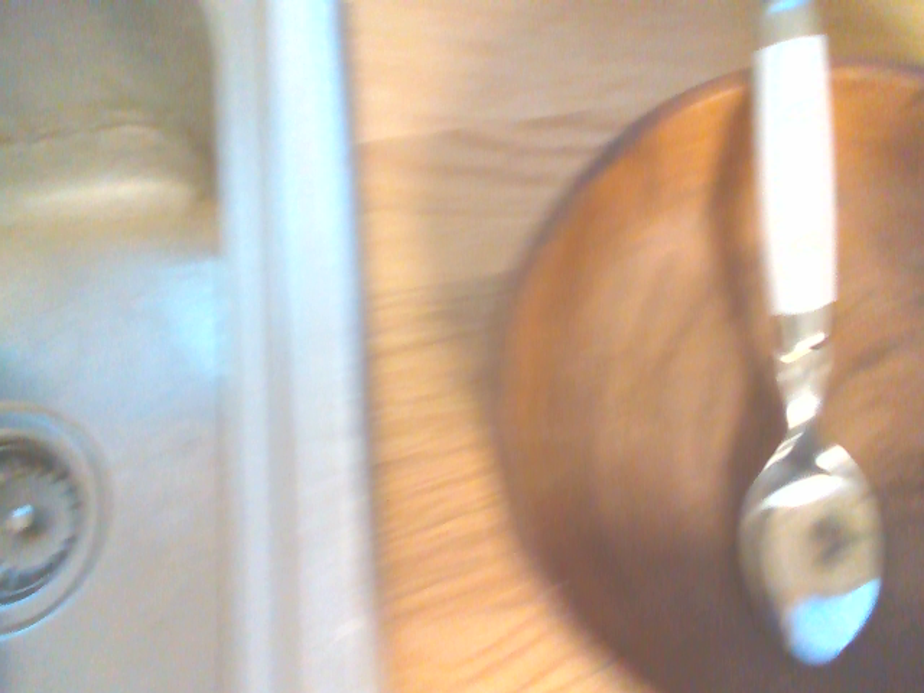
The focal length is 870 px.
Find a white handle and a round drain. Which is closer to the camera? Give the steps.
White handle: at (794, 133), depth ≈ 23.5 cm
Round drain: at (49, 477), depth ≈ 46.2 cm
Compare the depths: 23.5 < 46.2
Closer: white handle
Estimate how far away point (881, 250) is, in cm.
27.2
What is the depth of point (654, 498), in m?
0.271
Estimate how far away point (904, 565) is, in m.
0.263
